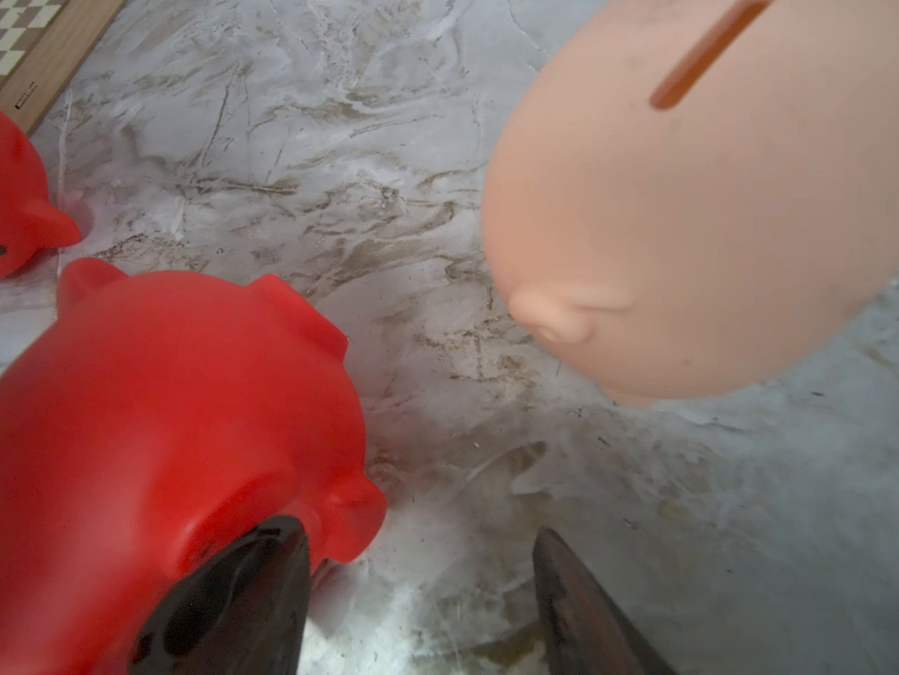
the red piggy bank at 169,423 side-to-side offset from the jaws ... left: 2 inches
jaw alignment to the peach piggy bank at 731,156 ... right: 2 inches and up: 3 inches
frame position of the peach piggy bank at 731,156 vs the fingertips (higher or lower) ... higher
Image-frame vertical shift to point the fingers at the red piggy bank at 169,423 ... up
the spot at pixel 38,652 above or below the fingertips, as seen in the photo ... below
